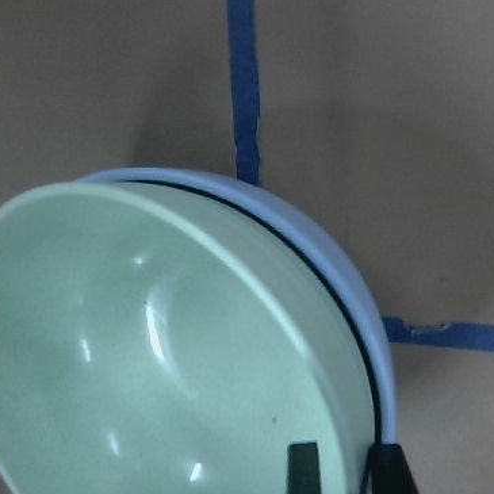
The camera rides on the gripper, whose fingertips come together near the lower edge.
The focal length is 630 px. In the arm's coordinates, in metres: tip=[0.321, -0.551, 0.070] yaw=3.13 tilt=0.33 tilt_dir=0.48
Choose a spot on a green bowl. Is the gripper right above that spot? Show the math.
Green bowl: pixel (150, 348)
Where the gripper would land: (342, 483)
Gap right in the picture ≈ -0.083 m
Gap up in the picture ≈ 0.007 m
Picture right, in the arm's axes = (cos(yaw), sin(yaw)) = (cos(3.13), sin(3.13)) = (-1.000, 0.012)
Picture up, in the arm's axes = (-sin(yaw), cos(yaw)) = (-0.012, -1.000)
Move = gap right · picture right + gap up · picture up = -0.083 · (-1.000, 0.012) + 0.007 · (-0.012, -1.000) = (0.083, -0.008) m
Target = tip + move = (0.321, -0.551) + (0.083, -0.008) = (0.404, -0.559) m
Distance to move = √(0.083² + (-0.008)²) = 0.083 m
Lined up (within 0.02 m)? 0.083 ≥ 0.02, so no
